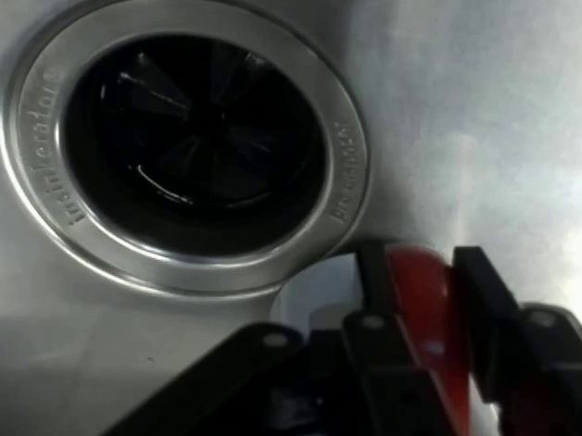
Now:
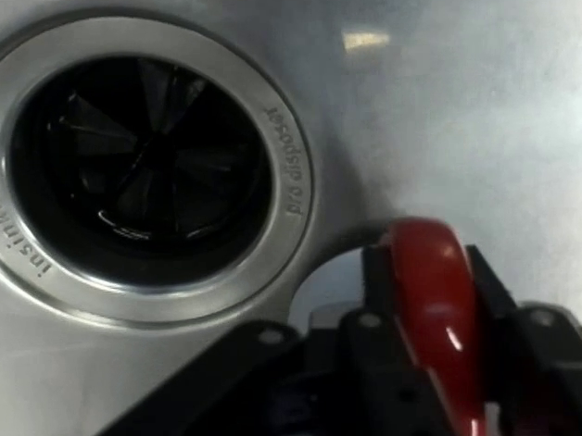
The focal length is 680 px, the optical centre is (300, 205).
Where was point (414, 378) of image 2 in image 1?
on the gripper
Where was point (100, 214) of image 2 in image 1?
[139, 168]
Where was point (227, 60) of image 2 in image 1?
[314, 66]
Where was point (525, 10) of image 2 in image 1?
out of view
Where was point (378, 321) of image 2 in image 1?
on the gripper
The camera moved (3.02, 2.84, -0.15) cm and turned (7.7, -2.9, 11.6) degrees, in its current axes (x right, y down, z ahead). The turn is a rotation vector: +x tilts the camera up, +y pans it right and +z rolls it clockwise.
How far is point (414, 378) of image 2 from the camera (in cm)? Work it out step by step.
Same point in image 1: it moves with the camera, so can't triangulate
Estimated depth ≈ 10.1 cm
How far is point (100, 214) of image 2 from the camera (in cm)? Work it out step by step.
Same point in image 1: (139, 168)
Lens distortion: small
Corrected for the turn = (139, 168) rotated by (-7.7, 2.9, -11.6) degrees = (179, 288)
Shift in x = 179 - 100 = 79 px
Pixels from centre = 179 - 300 = -121 px
Depth = (focal length * move right - pixels from centre * move ahead) / shift = (680 * 3.02 - (-121) * (-0.15)) / 79 = (2053.6 - 18.15) / 79 = 2035.45 / 79 = 25.8 cm
